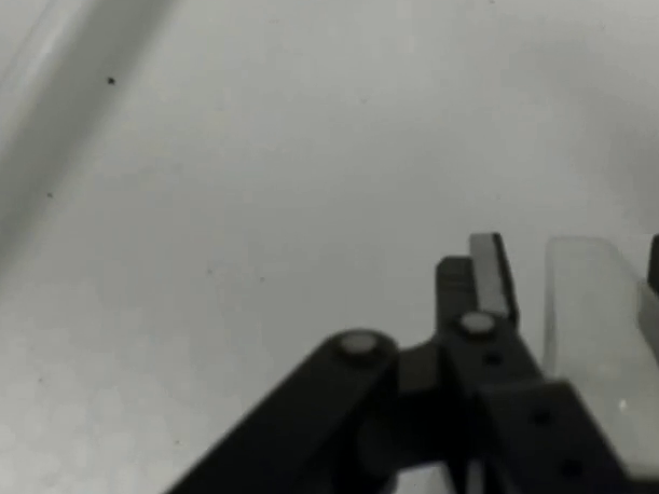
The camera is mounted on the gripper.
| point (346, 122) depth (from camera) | 25.2 cm |
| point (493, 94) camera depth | 24.7 cm |
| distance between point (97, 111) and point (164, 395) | 9.2 cm |
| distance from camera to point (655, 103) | 24.1 cm |
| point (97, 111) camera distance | 26.1 cm |
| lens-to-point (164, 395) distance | 25.5 cm |
